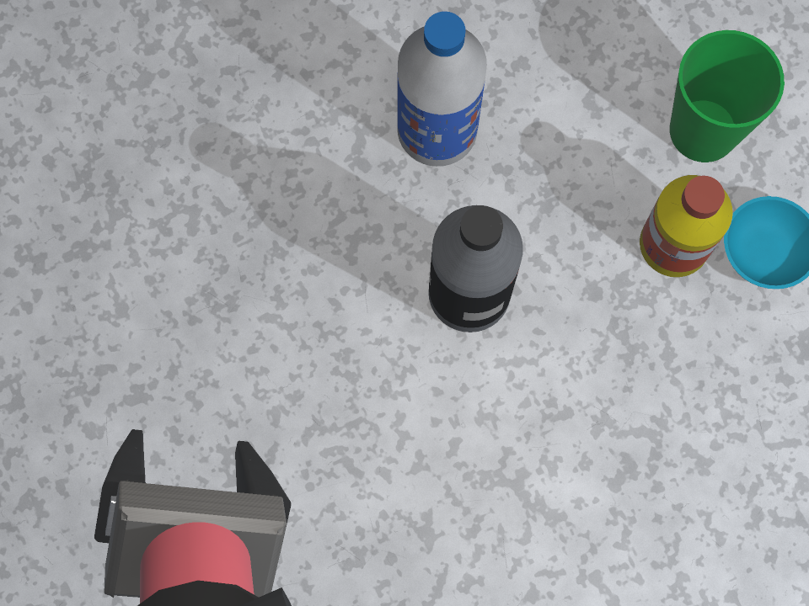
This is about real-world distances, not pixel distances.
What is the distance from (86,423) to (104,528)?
40.1cm

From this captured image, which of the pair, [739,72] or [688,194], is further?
[739,72]

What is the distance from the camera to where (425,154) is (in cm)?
121.0

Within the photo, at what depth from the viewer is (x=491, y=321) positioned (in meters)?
1.18

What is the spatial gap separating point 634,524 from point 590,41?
41.5 centimetres

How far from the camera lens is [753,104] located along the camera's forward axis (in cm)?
119.6

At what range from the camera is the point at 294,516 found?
115.4cm

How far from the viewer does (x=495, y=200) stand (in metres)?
1.23

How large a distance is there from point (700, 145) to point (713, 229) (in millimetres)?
101

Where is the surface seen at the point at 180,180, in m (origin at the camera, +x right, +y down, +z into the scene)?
(-0.187, -0.103, 1.228)

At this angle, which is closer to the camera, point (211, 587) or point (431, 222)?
point (211, 587)

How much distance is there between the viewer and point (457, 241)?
3.472ft

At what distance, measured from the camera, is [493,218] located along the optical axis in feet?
3.40

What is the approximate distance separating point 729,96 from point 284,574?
53.6 cm

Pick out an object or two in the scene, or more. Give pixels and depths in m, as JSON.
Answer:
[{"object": "bowl", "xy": [769, 242], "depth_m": 1.213}, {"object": "cup", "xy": [723, 93], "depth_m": 1.227}]

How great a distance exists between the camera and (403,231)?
3.993ft

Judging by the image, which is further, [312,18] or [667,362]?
[312,18]

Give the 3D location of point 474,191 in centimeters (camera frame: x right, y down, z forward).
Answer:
(5.9, -9.3, 122.7)
